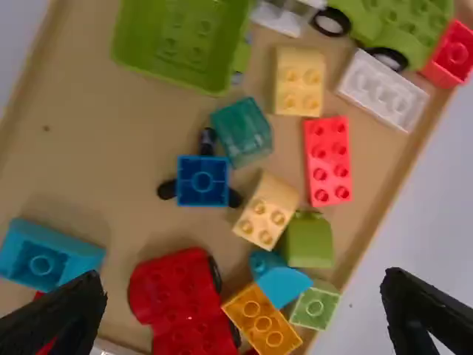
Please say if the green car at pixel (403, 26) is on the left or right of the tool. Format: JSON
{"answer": "right"}
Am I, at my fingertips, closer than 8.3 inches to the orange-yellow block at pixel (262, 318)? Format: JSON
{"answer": true}
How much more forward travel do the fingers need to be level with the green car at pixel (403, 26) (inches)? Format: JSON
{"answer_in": 5.6}
